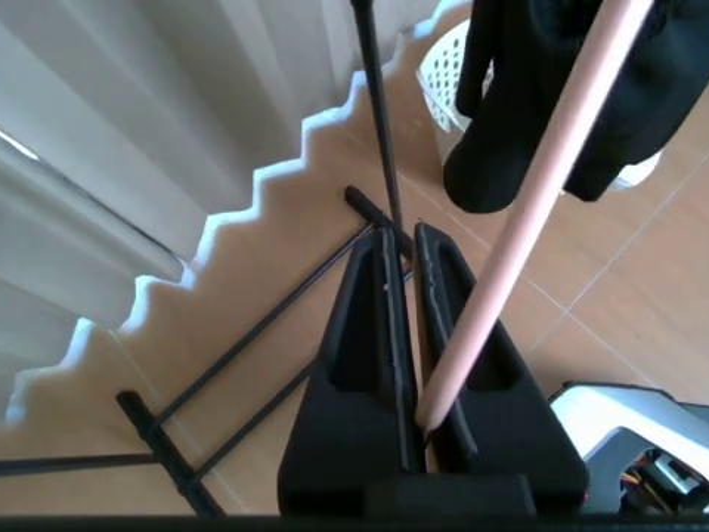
> What's the depth of the spot at (142, 359) in this frame? No need to be exact. Don't use digits.
One hundred twenty-six centimetres.
> What's the depth of the spot at (640, 198) in this frame? No need to be exact. Don't use digits.
One hundred nineteen centimetres.
> What's the depth of the spot at (566, 328) in this frame? No need to be exact. Don't use digits.
One hundred ten centimetres.
